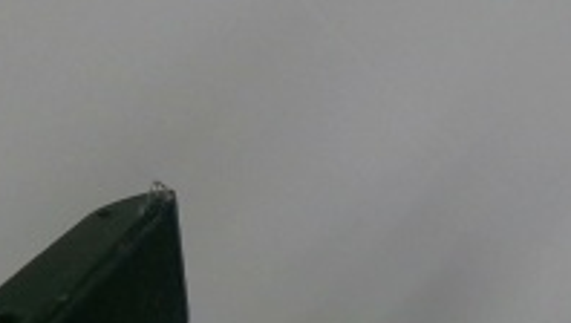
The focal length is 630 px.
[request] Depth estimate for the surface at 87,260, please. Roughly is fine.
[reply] approximately 78 mm
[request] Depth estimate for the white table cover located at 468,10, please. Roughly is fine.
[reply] approximately 218 mm
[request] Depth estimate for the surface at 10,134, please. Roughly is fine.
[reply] approximately 233 mm
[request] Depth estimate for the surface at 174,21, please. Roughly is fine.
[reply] approximately 242 mm
